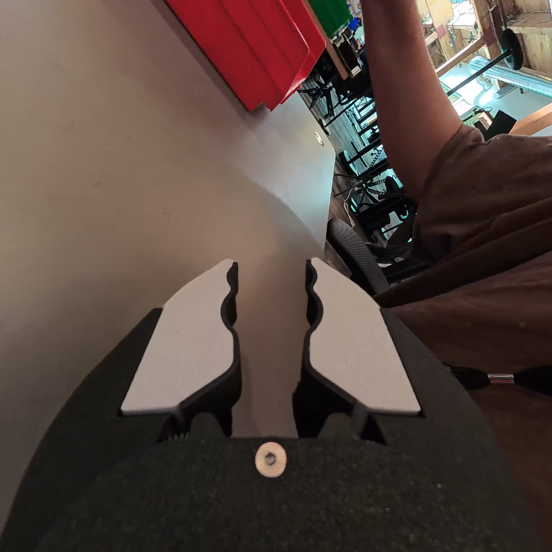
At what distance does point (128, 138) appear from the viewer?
18.7 cm

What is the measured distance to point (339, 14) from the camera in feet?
4.162

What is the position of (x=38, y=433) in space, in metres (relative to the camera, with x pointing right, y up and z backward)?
(-0.093, -0.062, -0.099)

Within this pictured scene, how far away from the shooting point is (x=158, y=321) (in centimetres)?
8.6

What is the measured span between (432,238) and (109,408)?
412mm

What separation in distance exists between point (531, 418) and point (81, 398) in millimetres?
279

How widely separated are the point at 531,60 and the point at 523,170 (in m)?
6.736

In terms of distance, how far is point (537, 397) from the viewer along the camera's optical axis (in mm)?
197

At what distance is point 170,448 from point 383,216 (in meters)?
3.345

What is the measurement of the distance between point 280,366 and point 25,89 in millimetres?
242

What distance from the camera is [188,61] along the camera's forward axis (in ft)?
0.953

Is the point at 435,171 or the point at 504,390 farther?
the point at 435,171

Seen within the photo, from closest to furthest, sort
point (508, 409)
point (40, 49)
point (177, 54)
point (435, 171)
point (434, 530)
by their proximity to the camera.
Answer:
1. point (434, 530)
2. point (40, 49)
3. point (508, 409)
4. point (177, 54)
5. point (435, 171)

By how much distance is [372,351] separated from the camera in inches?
2.99

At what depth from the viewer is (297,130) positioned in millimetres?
493

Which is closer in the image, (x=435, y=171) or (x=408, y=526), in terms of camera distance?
(x=408, y=526)

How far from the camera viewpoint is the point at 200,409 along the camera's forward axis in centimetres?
6.5

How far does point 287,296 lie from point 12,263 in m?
0.197

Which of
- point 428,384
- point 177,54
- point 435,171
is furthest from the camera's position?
point 435,171

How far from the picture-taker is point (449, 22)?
4840mm

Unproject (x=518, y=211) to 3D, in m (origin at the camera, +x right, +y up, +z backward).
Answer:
(0.271, 0.072, -0.290)

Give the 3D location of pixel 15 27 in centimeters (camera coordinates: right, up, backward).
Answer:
(-15.6, 14.8, -15.6)

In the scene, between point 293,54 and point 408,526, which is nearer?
point 408,526
